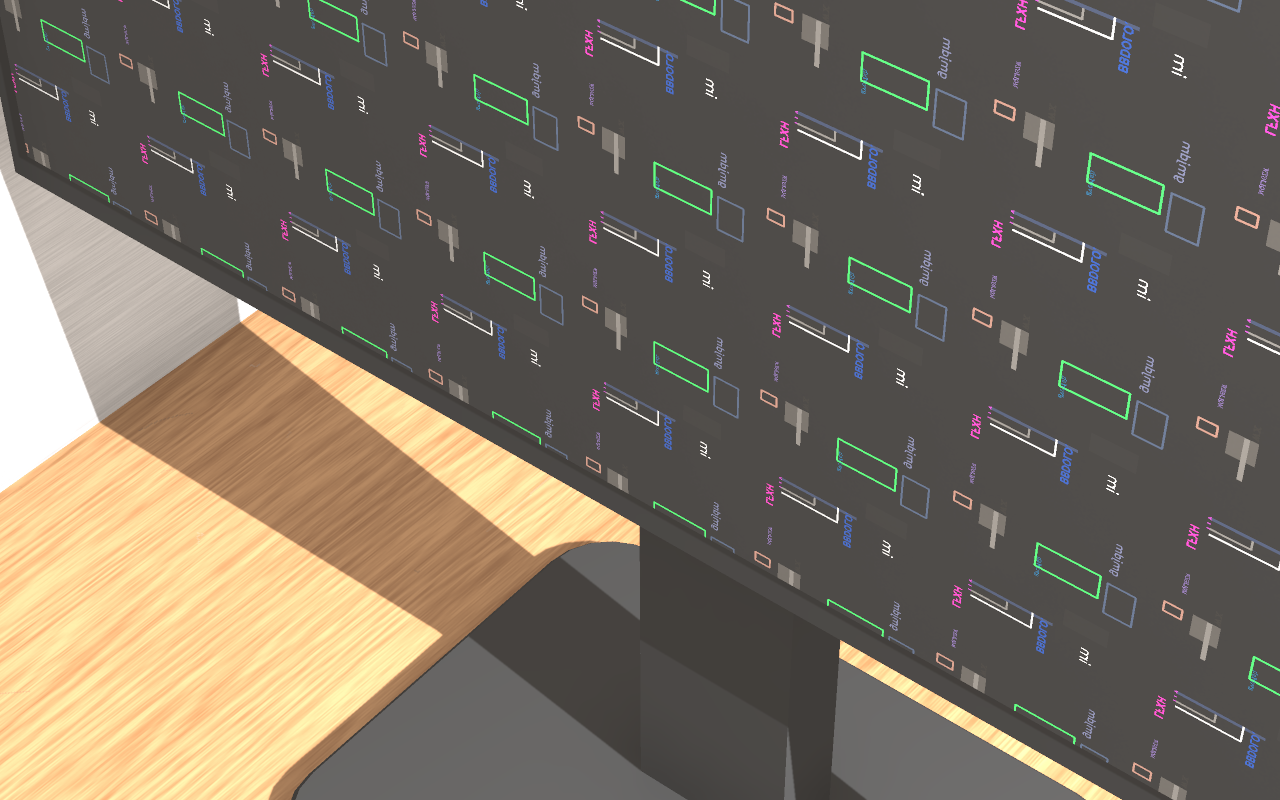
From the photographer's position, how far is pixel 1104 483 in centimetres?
63.1

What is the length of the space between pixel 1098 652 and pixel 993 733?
0.220m

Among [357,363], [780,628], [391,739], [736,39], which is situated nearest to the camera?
[736,39]

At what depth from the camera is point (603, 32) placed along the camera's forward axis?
2.159 ft

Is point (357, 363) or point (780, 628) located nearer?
point (780, 628)

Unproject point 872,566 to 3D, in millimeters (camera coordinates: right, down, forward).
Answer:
(60, 43, 705)

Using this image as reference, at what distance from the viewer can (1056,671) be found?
0.680 meters

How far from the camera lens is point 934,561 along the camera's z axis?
688 mm

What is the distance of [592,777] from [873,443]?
220 mm

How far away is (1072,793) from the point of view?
2.787ft

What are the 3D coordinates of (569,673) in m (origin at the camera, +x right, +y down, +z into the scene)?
(-0.023, 0.089, 0.887)

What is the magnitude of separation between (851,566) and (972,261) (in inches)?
4.75

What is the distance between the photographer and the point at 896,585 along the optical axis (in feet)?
2.307

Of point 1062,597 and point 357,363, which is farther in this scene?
point 357,363

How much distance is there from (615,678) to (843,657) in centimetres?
7.9

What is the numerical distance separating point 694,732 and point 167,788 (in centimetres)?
17.4

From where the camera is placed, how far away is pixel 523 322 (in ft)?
2.449

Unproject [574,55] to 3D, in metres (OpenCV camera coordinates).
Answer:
(-0.016, -0.085, 0.670)

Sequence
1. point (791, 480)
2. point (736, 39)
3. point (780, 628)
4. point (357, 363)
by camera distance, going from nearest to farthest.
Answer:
point (736, 39) < point (791, 480) < point (780, 628) < point (357, 363)

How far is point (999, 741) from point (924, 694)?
0.100ft

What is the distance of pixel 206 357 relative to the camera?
3.336ft

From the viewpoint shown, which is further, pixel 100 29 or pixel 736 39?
pixel 100 29

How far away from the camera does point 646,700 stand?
83.2 centimetres
